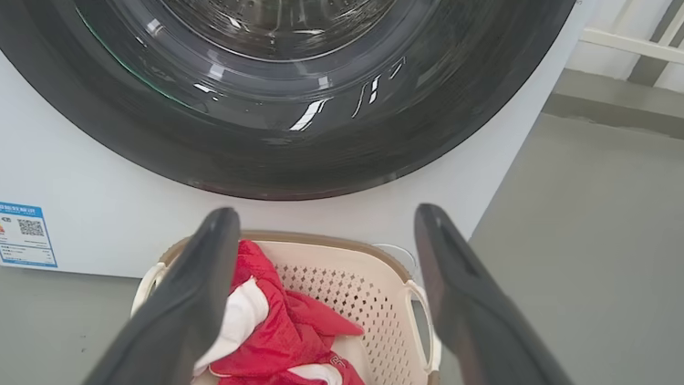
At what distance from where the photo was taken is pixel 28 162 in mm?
471

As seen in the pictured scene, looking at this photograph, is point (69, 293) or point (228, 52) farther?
point (69, 293)

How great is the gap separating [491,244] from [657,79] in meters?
1.280

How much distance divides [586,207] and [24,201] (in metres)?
1.097

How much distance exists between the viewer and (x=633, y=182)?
3.926ft

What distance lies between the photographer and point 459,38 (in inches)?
15.16

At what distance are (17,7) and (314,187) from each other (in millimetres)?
301

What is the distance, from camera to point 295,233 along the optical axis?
0.566 metres

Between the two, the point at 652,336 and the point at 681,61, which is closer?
the point at 652,336

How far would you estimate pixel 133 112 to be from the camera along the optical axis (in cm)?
40.0

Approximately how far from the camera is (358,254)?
1.887 feet

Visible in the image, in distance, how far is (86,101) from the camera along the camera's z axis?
389 mm

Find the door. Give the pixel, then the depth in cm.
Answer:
[516, 12], 36.3 cm

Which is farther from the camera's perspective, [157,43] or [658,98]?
[658,98]

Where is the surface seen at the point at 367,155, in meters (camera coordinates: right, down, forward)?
(0.027, -0.036, 0.442)

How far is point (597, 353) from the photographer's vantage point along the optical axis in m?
0.723

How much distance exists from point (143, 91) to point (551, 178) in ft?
3.336

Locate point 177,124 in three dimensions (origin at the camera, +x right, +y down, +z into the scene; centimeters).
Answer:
(-15.4, -6.4, 41.3)
